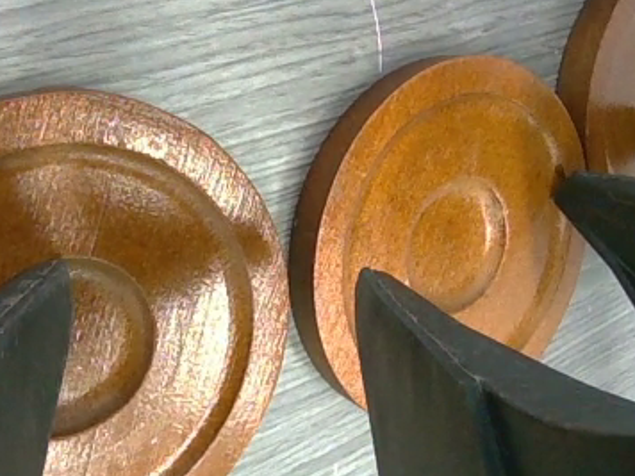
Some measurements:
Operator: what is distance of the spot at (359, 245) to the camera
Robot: Roughly 7.3 inches.
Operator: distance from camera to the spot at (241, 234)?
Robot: Approximately 6.4 inches.
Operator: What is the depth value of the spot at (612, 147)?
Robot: About 9.4 inches.
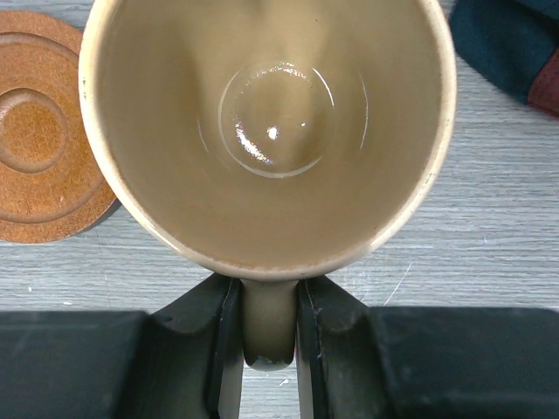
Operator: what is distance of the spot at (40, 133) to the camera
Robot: Roughly 6.7 inches.
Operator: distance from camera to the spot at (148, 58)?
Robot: Approximately 3.7 inches.
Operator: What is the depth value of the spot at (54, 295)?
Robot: About 7.3 inches.
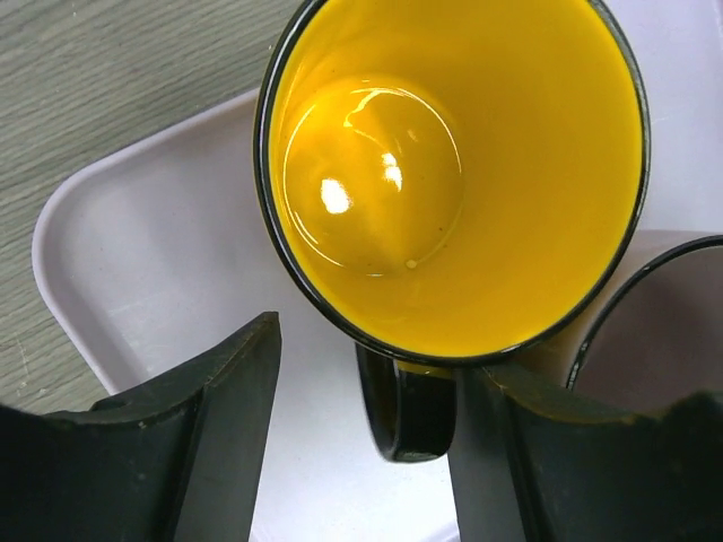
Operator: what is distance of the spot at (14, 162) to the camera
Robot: Roughly 5.7 inches.
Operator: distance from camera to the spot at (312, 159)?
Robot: Approximately 6.2 inches.
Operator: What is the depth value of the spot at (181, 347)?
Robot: About 6.5 inches.
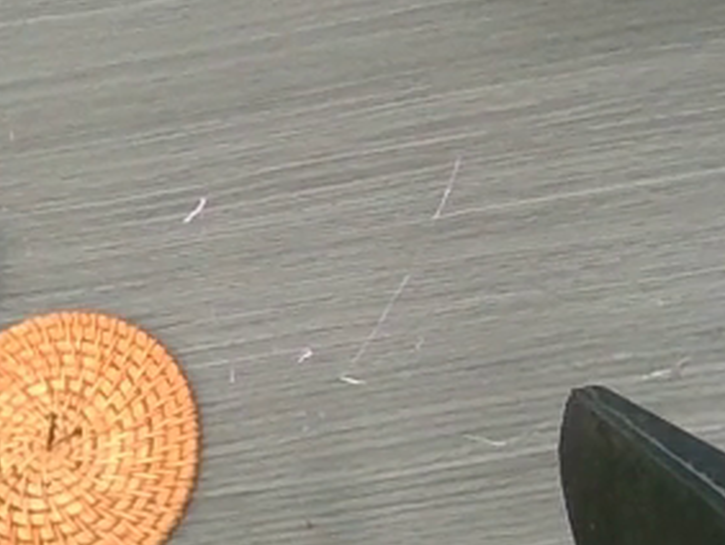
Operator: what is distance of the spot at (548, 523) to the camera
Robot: Roughly 12.3 inches.
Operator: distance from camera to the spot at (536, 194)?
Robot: Approximately 14.5 inches.
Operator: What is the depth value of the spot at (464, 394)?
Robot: About 13.1 inches.
